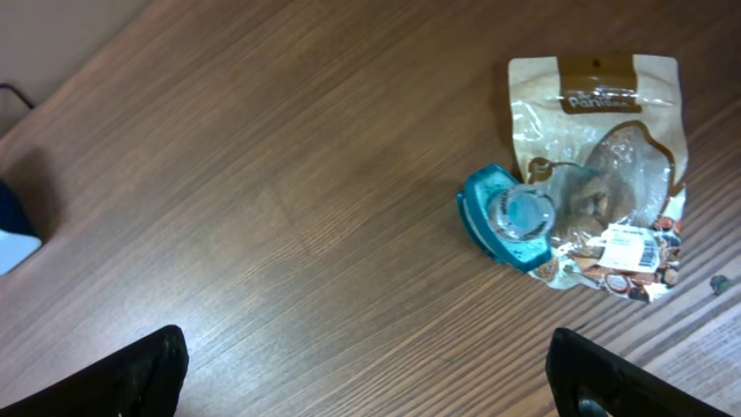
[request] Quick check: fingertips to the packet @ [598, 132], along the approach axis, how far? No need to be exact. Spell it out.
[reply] twenty-six centimetres
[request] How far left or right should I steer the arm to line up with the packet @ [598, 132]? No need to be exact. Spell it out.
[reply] right: twenty centimetres
